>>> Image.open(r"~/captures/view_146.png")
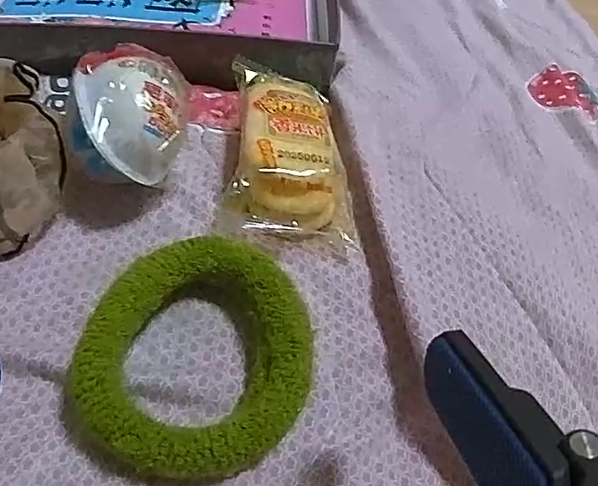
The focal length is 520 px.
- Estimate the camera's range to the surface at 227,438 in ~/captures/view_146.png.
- 13 centimetres
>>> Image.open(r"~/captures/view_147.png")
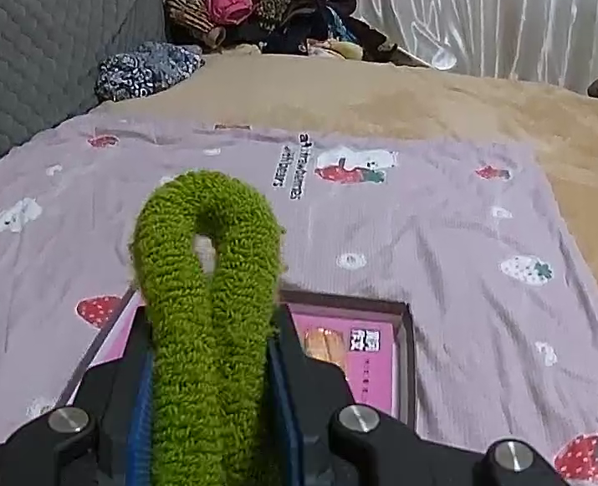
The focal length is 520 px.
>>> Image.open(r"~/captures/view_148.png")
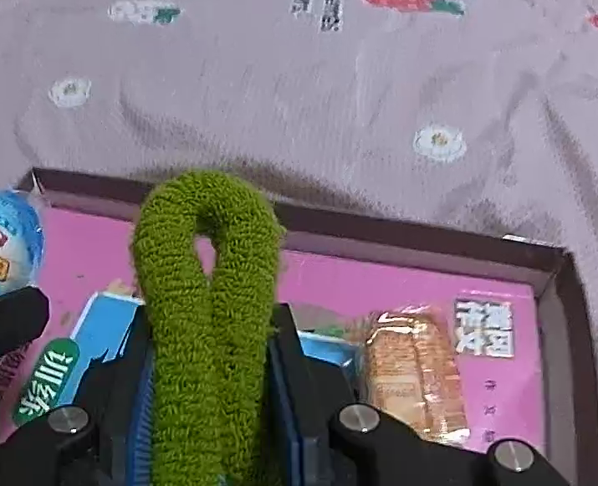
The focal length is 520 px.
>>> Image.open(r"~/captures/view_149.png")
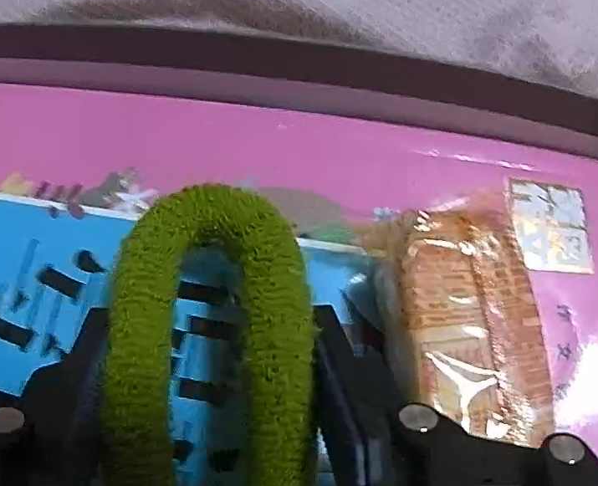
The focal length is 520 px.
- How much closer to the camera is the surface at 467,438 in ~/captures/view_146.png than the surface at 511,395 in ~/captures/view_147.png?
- 37 centimetres
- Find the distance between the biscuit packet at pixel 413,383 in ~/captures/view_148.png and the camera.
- 20 centimetres
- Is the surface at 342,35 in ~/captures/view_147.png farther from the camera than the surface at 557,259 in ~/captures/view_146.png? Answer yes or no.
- yes
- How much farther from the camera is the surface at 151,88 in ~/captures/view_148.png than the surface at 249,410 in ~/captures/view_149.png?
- 25 centimetres
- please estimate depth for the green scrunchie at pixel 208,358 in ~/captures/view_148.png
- 10 centimetres
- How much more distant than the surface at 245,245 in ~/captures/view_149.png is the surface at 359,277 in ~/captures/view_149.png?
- 4 centimetres
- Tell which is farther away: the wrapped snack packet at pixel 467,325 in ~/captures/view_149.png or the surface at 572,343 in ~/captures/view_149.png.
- the surface at 572,343 in ~/captures/view_149.png
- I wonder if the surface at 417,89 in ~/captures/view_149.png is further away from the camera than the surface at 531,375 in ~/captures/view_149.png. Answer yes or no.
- yes
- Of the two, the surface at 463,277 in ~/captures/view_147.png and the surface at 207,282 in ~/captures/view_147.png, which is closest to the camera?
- the surface at 207,282 in ~/captures/view_147.png
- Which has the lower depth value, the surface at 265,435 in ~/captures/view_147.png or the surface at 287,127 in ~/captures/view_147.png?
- the surface at 265,435 in ~/captures/view_147.png
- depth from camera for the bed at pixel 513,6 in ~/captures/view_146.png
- 40 centimetres
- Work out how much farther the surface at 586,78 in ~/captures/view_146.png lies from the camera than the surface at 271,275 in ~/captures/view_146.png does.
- 18 centimetres
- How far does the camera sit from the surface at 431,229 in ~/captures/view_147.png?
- 71 centimetres
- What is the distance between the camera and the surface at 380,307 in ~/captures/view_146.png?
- 19 centimetres
